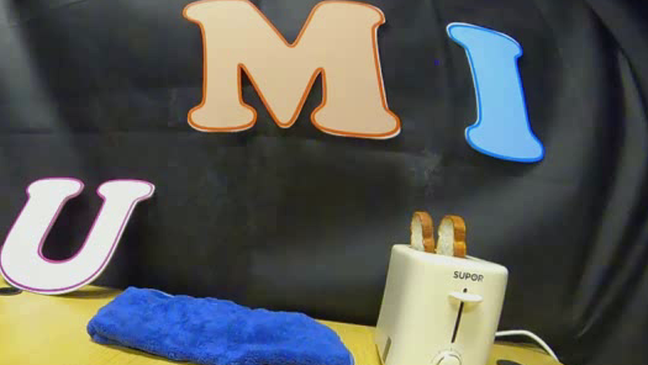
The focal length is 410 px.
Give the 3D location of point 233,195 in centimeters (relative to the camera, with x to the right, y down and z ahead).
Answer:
(-16.5, 2.7, 71.8)

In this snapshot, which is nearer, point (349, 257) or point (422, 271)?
point (422, 271)

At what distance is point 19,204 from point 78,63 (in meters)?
0.398

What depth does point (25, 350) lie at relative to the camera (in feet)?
1.058

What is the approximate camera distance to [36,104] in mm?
721

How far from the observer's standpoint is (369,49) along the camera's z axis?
74.2 centimetres

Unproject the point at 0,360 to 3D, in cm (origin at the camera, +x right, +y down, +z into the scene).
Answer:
(-34.2, 21.2, 27.8)

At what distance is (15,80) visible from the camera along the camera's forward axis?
28.67 inches

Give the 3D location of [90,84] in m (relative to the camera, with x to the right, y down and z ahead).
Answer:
(-0.463, -0.270, 0.734)

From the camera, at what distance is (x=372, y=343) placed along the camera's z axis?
23.09 inches

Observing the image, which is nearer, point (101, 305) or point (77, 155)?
point (101, 305)

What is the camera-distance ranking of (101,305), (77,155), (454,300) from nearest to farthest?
(454,300) < (101,305) < (77,155)

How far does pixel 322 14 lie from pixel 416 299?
0.619 meters

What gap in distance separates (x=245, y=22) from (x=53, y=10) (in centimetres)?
49.2

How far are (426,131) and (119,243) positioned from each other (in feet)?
2.138

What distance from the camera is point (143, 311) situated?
475mm

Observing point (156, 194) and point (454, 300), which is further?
point (156, 194)

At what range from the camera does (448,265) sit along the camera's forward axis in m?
0.431

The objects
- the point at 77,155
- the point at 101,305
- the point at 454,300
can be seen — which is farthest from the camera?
the point at 77,155

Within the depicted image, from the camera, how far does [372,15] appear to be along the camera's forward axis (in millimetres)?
755

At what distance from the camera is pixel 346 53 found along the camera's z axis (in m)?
0.740

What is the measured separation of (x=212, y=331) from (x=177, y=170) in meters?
0.389

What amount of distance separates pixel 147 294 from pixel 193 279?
159mm
